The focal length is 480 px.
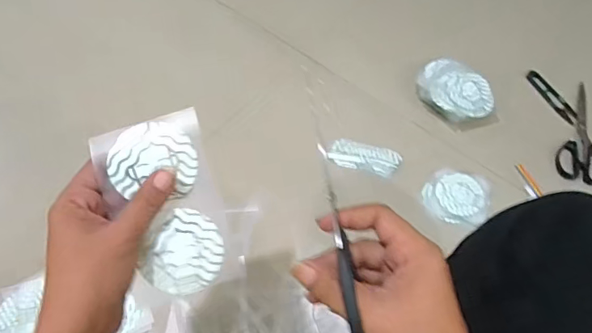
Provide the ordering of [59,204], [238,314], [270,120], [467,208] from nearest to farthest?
[59,204] < [238,314] < [467,208] < [270,120]

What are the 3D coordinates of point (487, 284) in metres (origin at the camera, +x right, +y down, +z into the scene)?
(0.166, 0.103, 0.418)

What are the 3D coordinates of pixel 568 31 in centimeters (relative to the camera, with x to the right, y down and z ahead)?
(59.6, -29.7, 105.2)

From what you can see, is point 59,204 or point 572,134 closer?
point 59,204

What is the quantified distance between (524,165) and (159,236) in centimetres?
59.2

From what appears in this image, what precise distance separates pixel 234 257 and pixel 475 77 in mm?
478

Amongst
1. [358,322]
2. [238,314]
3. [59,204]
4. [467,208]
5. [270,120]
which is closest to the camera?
[358,322]

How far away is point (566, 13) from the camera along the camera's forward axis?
104.4cm

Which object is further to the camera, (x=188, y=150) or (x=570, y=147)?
(x=570, y=147)

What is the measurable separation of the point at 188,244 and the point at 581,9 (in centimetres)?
103.1

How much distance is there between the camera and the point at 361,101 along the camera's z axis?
2.758 ft

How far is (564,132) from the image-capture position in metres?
0.77

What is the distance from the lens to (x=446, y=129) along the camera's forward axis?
79.8 centimetres

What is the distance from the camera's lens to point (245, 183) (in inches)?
30.09

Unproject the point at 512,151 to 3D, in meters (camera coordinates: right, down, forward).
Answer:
(0.346, -0.024, 0.768)

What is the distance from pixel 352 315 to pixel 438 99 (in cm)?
52.6

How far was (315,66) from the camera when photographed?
34.11 inches

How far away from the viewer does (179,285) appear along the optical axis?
0.38 m

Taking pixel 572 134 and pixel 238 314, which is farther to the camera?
pixel 572 134

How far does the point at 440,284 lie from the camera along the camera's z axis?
32.9 centimetres

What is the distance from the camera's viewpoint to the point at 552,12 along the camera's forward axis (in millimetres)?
1055

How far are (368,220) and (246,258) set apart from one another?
0.34m

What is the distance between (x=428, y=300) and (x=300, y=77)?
58.7 cm
